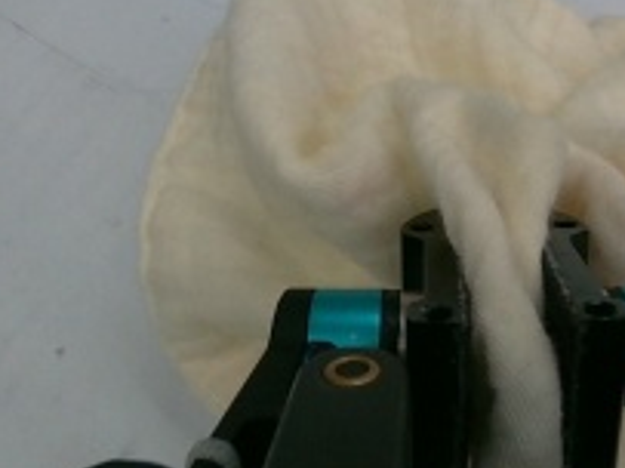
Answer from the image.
Relative to the camera, pixel (90,170) sits at a depth of 7.6in.
By my estimate, pixel (355,423) is 2.4in from the camera.
Seen from the camera, pixel (244,198) lies at a depth of 6.7in.
The distance of pixel (355,423) from pixel (244,198) is about 4.4in.
The z-distance from the camera to pixel (149,420) is 6.4in.
